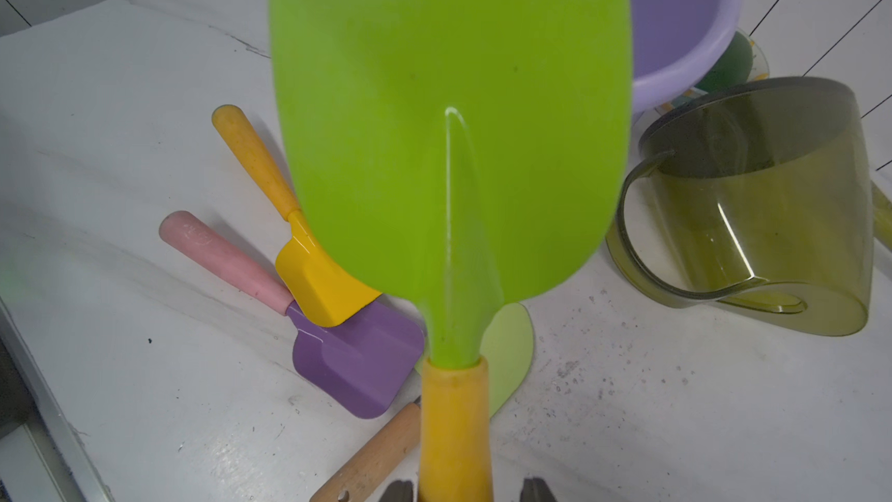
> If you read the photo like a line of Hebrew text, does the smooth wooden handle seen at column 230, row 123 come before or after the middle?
After.
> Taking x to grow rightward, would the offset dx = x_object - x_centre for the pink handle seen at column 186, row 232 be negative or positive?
Negative.
